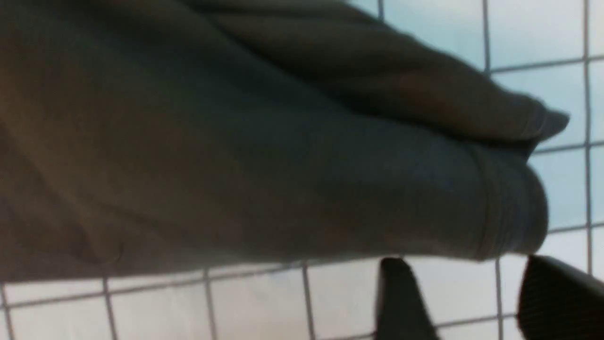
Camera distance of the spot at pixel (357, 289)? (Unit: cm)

The camera is 21.1 centimeters from the spot at pixel (357, 289).

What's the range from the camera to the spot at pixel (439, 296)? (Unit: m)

Somewhere near 0.213 meters.

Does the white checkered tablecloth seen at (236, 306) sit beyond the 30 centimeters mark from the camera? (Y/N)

N

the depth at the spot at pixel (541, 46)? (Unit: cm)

19.9 centimeters from the camera.

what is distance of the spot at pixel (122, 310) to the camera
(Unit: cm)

Depth: 20.7 centimeters.

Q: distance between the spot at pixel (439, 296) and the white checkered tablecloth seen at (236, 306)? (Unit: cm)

About 10.0 centimeters.

